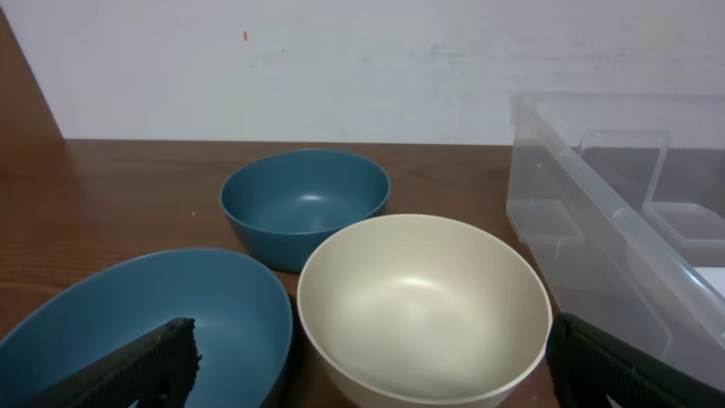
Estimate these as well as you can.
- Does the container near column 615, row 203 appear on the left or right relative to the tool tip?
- right
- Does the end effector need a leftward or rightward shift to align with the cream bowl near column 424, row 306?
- right
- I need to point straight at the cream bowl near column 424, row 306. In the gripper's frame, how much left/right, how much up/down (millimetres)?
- 51 millimetres right, 146 millimetres down
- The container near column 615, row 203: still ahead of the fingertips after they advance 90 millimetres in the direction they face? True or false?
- true
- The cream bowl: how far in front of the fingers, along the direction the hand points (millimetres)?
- 175 millimetres
